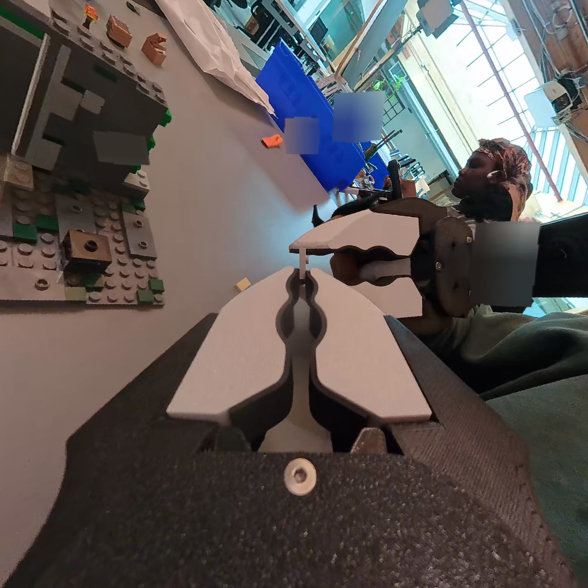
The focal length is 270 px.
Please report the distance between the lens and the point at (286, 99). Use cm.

55.3 cm

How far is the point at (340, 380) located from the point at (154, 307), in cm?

13.9 cm

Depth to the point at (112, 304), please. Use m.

0.150 m

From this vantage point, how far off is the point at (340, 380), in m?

0.072 m

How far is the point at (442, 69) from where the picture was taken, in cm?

473.2 cm

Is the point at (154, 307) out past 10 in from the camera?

no

